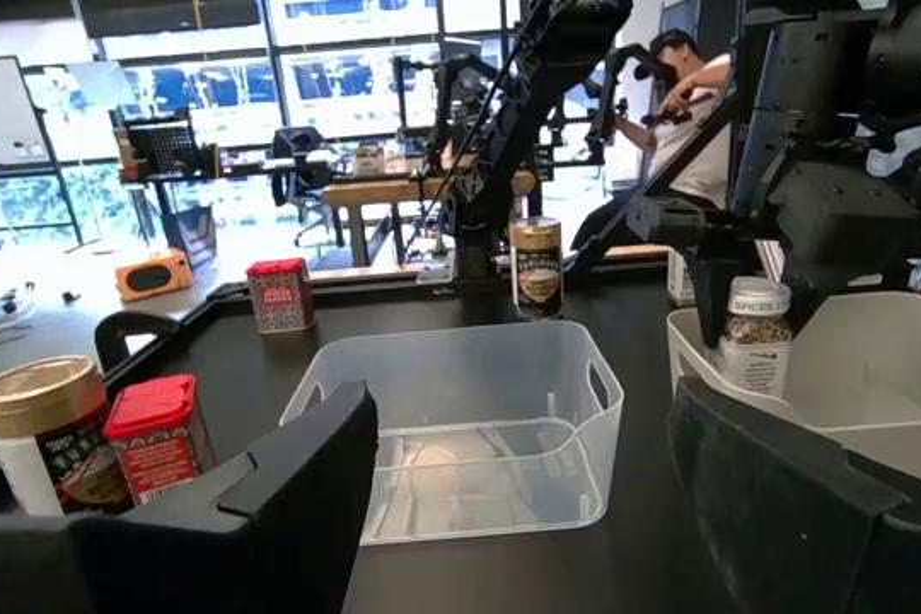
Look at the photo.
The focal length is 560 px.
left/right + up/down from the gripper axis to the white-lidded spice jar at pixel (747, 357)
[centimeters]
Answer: right by 16.9 cm and down by 9.1 cm
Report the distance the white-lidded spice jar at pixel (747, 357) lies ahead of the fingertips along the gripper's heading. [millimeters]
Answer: ~231 mm
